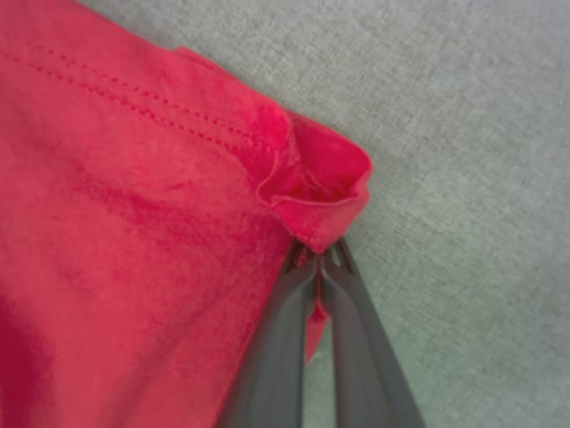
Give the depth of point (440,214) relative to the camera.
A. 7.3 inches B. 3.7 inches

B

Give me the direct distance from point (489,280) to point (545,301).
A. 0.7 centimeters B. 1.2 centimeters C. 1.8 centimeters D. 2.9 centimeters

D

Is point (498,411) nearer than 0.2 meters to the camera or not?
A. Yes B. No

A

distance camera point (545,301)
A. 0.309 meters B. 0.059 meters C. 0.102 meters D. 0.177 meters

C

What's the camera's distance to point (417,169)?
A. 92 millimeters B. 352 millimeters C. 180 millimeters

A

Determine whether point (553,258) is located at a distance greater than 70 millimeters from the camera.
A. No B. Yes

B

